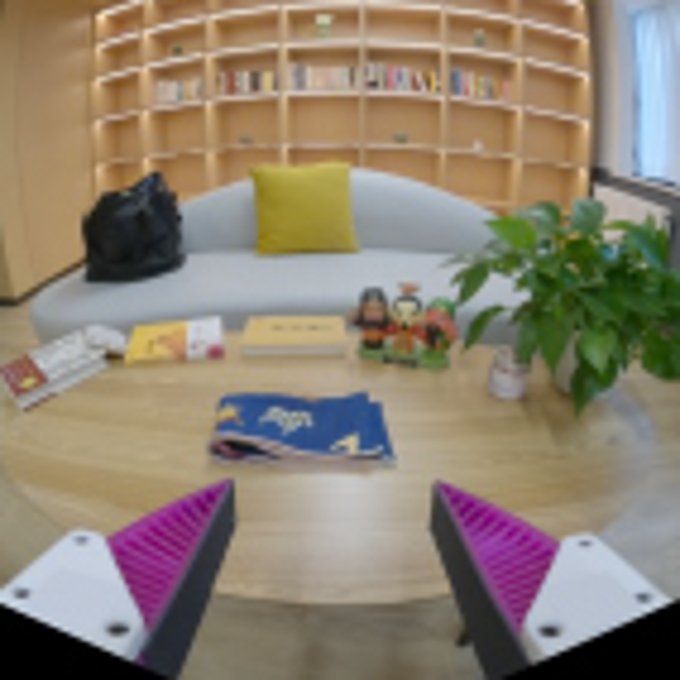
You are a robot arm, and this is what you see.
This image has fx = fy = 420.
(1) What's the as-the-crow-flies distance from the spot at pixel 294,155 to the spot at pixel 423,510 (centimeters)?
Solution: 293.0 cm.
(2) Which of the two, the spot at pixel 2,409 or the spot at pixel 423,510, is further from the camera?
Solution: The spot at pixel 2,409.
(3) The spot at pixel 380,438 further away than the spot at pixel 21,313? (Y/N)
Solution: N.
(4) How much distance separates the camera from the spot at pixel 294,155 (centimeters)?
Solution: 290.0 cm.
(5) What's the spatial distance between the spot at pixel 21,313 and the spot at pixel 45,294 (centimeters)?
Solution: 120.2 cm.
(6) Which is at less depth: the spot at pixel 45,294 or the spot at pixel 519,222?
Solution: The spot at pixel 519,222.
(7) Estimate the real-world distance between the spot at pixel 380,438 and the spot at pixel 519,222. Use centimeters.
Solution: 36.6 cm.
